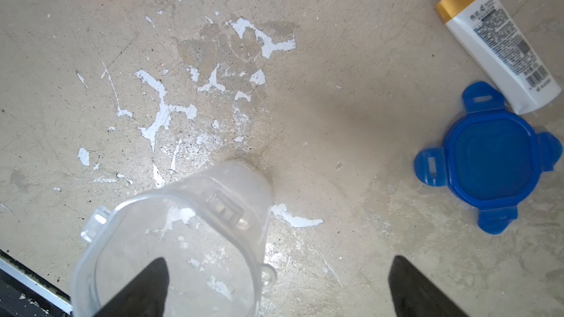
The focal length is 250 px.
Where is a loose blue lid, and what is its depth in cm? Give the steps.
Pixel: (484, 157)
Edges: (448, 129), (532, 191)
Apparent span = √((532 − 448)² + (191 − 129)²) = 104 px
Actual span ≈ 8.9 cm
Distance = focal length × actual span ÷ apparent span = 250 × 8.9 ÷ 104 = 21.4 cm
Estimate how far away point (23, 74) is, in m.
0.25
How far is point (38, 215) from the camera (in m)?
0.25
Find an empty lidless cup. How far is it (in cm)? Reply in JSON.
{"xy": [176, 255], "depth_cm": 24.5}
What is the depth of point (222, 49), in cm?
23.9
